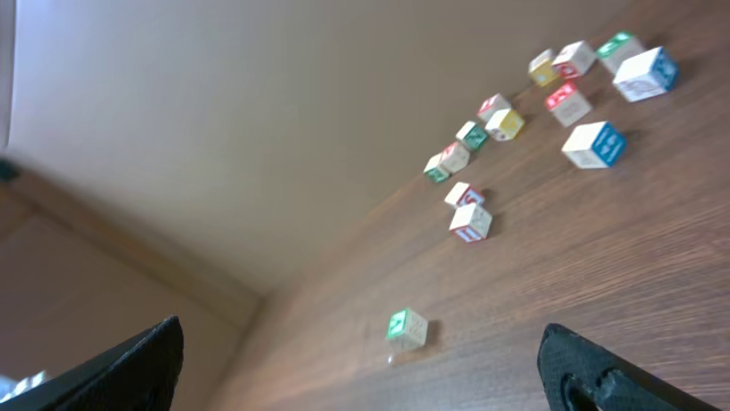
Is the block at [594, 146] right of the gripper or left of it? Right
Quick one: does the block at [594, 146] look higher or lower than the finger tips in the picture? Higher
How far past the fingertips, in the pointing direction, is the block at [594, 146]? 23.8 cm
